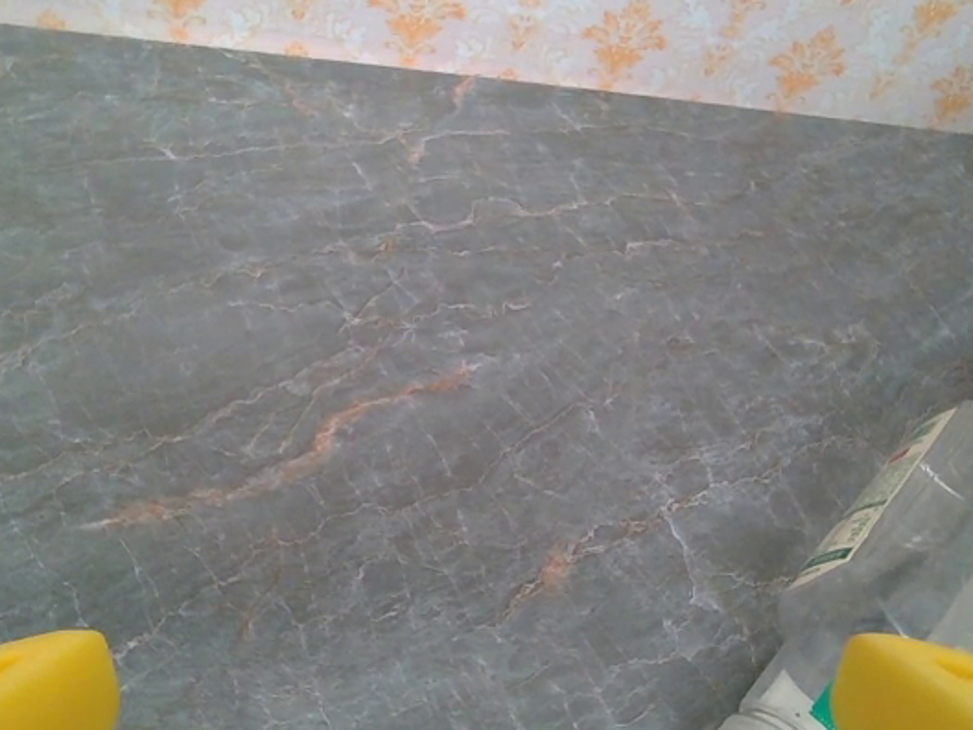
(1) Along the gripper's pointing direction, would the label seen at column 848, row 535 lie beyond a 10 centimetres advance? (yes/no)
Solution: yes
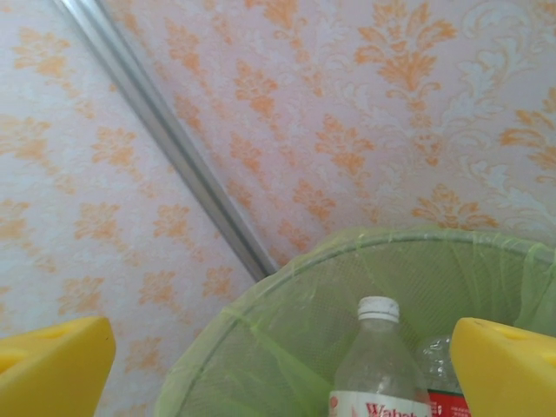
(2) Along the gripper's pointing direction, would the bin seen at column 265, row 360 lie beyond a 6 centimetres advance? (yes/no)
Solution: yes
